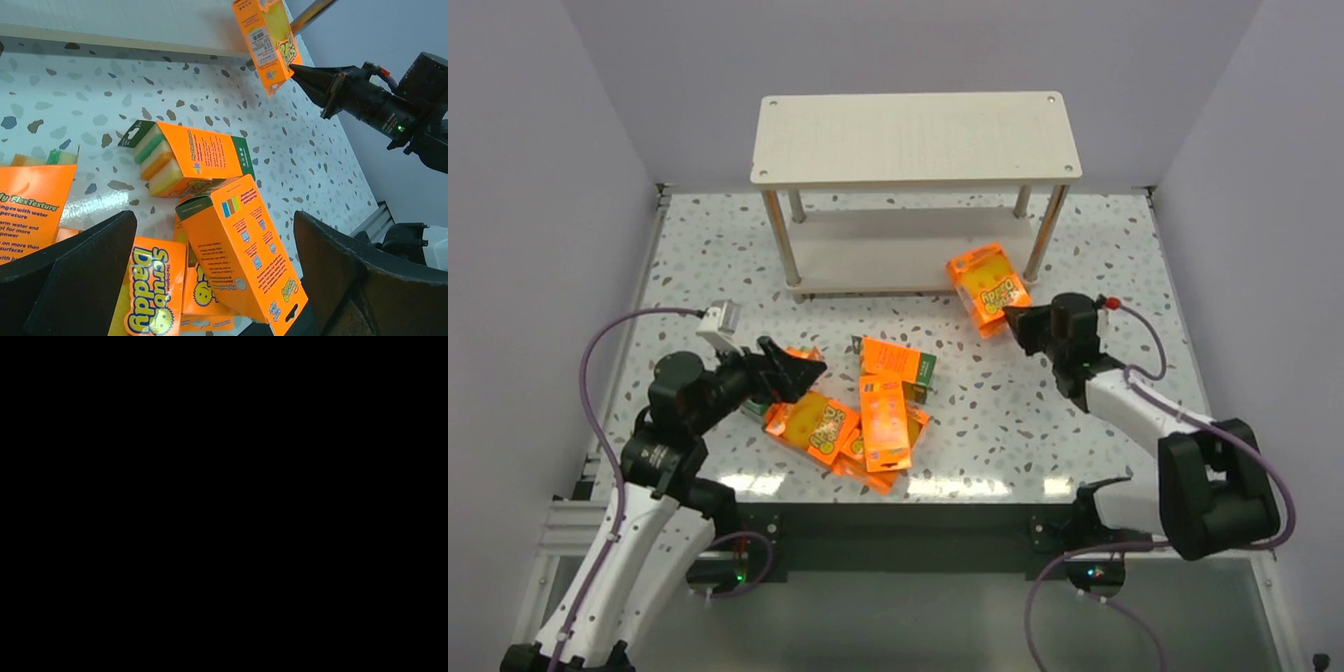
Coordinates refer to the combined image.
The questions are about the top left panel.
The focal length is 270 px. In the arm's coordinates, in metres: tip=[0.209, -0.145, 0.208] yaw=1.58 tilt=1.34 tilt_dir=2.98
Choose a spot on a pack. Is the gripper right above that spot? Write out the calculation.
Pack: pixel (241, 249)
Spot straight below the gripper: (107, 255)
Gap right in the picture ≈ 0.097 m
Gap up in the picture ≈ 0.003 m
Picture right, in the arm's axes = (cos(yaw), sin(yaw)) = (cos(1.58), sin(1.58)) = (-0.009, 1.000)
Picture up, in the arm's axes = (-sin(yaw), cos(yaw)) = (-1.000, -0.009)
Move = gap right * picture right + gap up * picture up = 0.097 * (-0.009, 1.000) + 0.003 * (-1.000, -0.009) = (-0.004, 0.097) m
New position = tip + move = (0.209, -0.145) + (-0.004, 0.097) = (0.205, -0.048) m
Distance to move = sqrt((-0.004)^2 + 0.097^2) = 0.097 m
Lined up (within 0.02 m)? 0.097 >= 0.02, so no
